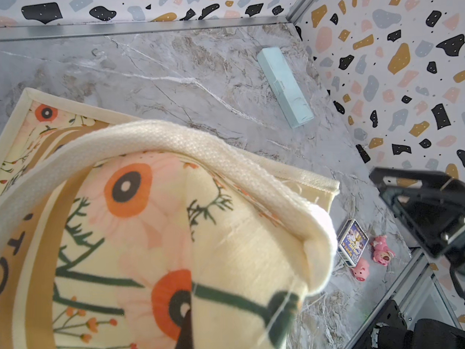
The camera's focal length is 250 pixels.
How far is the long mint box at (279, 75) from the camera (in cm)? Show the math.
Real size ≈ 19.9 cm
Endpoints: (265, 47), (303, 124)
Size in the image = sqrt((303 - 265)^2 + (124 - 47)^2) = 86 px
Distance = focal length * real size / size in the image = 250 * 19.9 / 86 = 57.8 cm
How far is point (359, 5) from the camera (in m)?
0.65
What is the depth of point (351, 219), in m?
0.59
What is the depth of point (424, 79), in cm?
59.9
